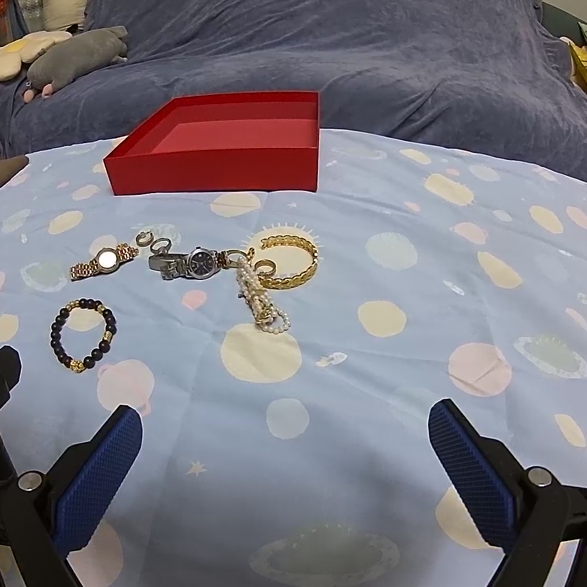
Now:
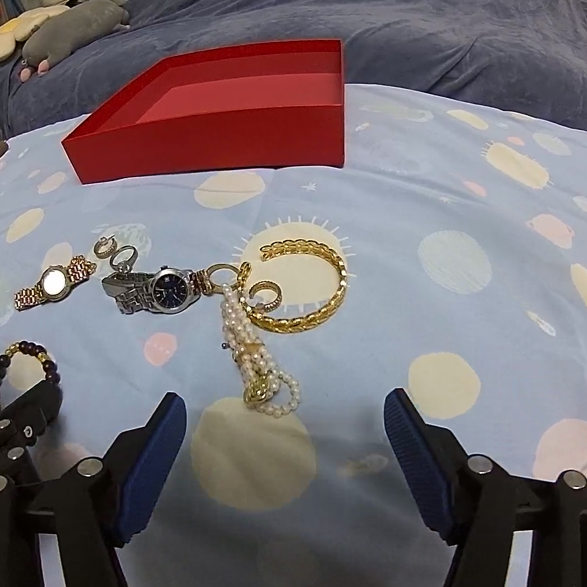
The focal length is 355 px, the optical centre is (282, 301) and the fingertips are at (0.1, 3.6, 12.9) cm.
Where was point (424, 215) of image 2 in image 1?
[372, 223]
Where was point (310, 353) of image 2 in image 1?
[295, 300]
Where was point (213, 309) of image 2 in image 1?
[230, 276]
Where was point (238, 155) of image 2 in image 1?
[239, 181]
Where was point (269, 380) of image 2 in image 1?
[271, 310]
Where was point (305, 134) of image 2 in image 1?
[288, 168]
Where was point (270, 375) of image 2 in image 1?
[271, 307]
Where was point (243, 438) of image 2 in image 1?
[253, 345]
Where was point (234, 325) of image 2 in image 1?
[248, 279]
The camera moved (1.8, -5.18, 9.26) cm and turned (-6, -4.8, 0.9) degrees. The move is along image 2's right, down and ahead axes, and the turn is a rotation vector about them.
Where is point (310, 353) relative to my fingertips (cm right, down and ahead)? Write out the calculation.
Match in image 1: (295, 300)
Lens distortion: small
With the camera's turn undone = (295, 300) rotated by (6, 4.8, -0.9) degrees = (325, 262)
Parallax in y = 262 - 353 = -91 px
Pixels from centre = 262 - 301 = -39 px
Depth = (focal length · move down - pixels from centre · move ahead) / parallax = (355 · (-5.18) - (-39) · 9.26) / (-91) = (-1838.9 - (-361.14)) / (-91) = -1477.76 / (-91) = 16.2 cm
Right of the camera = (x - centre x) · depth / focal length = (310 - 282) · 16.2 / 355 = 1.3 cm
Down from the camera = (y - centre y) · depth / focal length = (353 - 301) · 16.2 / 355 = 2.4 cm
From the fingertips = (right, down, depth) - fingertips = (1.3, 2.4, 16.2) - (0.1, 3.6, 12.9) = (1.2, -1.2, 3.3) cm
If I closed now, would that point be between the fingertips? no
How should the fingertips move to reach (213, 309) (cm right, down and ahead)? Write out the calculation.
Match in image 1: (230, 276)
Lens distortion: small
With the camera's turn undone = (230, 276) rotated by (6, 4.8, -0.9) degrees = (259, 239)
Parallax in y = 239 - 309 = -70 px
Pixels from centre = 239 - 301 = -62 px
Depth = (focal length · move down - pixels from centre · move ahead) / parallax = (355 · (-5.18) - (-62) · 9.26) / (-70) = (-1838.9 - (-574.12)) / (-70) = -1264.78 / (-70) = 18.1 cm
Right of the camera = (x - centre x) · depth / focal length = (213 - 282) · 18.1 / 355 = -3.5 cm
Down from the camera = (y - centre y) · depth / focal length = (309 - 301) · 18.1 / 355 = 0.4 cm
From the fingertips = (right, down, depth) - fingertips = (-3.5, 0.4, 18.1) - (0.1, 3.6, 12.9) = (-3.6, -3.2, 5.2) cm
If I closed now, would that point be between the fingertips? no
